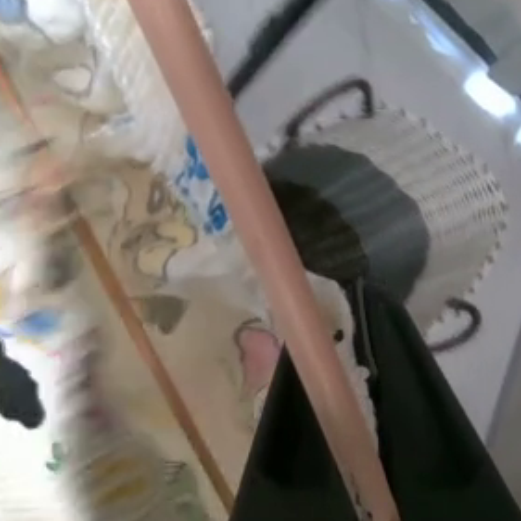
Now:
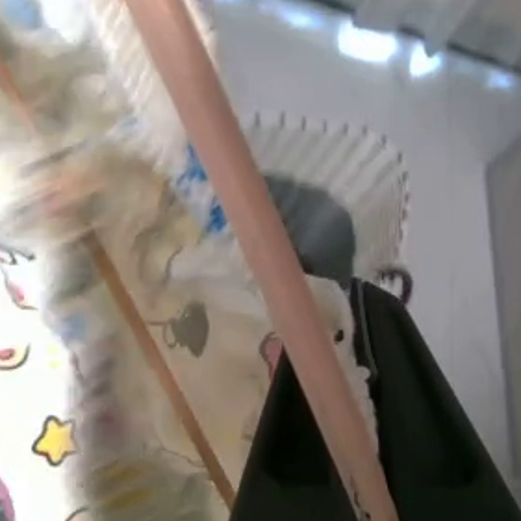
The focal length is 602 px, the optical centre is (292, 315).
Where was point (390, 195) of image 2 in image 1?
[481, 236]
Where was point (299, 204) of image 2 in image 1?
[383, 209]
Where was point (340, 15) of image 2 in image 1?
[477, 60]
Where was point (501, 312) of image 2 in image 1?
[503, 387]
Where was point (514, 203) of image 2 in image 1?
out of view
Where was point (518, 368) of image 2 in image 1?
[499, 443]
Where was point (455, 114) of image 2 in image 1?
out of view
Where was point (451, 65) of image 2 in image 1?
out of view
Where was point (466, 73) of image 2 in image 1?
out of view
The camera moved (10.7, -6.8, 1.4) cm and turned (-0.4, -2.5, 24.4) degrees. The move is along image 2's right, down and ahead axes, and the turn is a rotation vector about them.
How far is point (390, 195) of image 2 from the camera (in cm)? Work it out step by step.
Match in image 1: (481, 236)
Lens distortion: small
Without the rotation = (481, 236) rotated by (0.4, 2.5, -24.4) degrees = (458, 153)
Parallax in x = 458 − 390 = 68 px
Pixels from centre = 458 − 292 = 166 px
Depth = (focal length × move right − pixels from centre × move ahead) ÷ parallax = (602 × 10.7 − 166 × 1.4) ÷ 68 = (6441.4 − 232.4) ÷ 68 = 6209 ÷ 68 = 91.3 cm
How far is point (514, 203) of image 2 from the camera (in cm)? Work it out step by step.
Match in image 1: out of view, so can't triangulate
Depth ≈ 147.8 cm
